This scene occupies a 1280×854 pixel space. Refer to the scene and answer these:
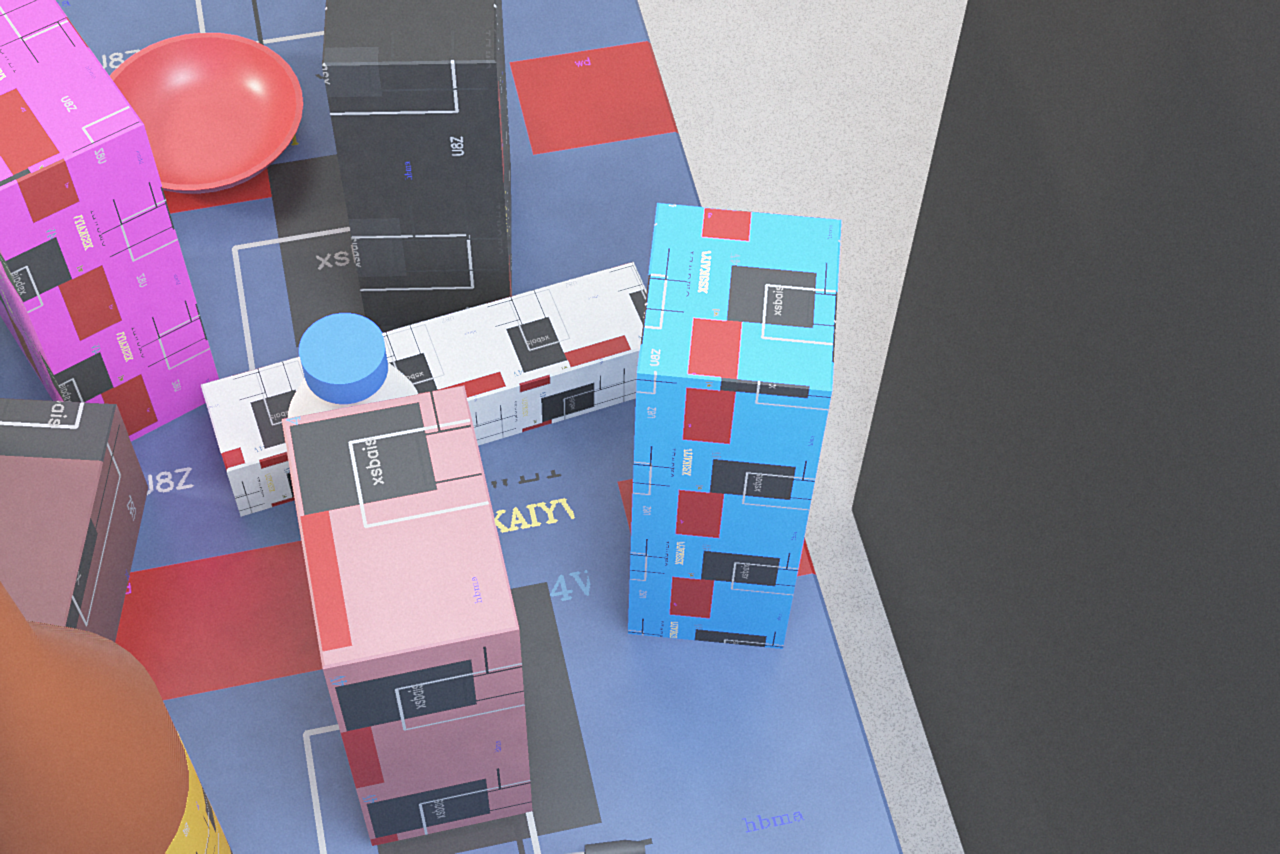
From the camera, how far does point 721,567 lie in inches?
28.33

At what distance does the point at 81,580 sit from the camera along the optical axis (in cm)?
71.8

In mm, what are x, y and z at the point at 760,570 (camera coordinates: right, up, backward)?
(45, -53, -719)

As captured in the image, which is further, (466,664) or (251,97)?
(251,97)

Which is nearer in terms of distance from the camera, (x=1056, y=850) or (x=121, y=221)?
(x=121, y=221)

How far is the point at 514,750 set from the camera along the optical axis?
681 millimetres

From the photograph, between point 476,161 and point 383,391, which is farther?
point 476,161

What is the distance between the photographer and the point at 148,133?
903mm

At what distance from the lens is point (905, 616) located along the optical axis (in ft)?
5.022

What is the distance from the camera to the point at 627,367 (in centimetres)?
81.2

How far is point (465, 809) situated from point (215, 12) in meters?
0.442

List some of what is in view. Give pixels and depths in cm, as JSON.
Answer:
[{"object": "box", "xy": [422, 152], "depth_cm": 75.4}]

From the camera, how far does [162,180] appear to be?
883mm

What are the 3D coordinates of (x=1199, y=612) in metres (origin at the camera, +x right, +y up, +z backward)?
(0.279, -0.093, -0.963)

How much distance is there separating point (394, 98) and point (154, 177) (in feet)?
0.307

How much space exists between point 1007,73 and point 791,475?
0.508m

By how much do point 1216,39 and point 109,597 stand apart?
520 mm

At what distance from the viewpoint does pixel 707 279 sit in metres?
0.634
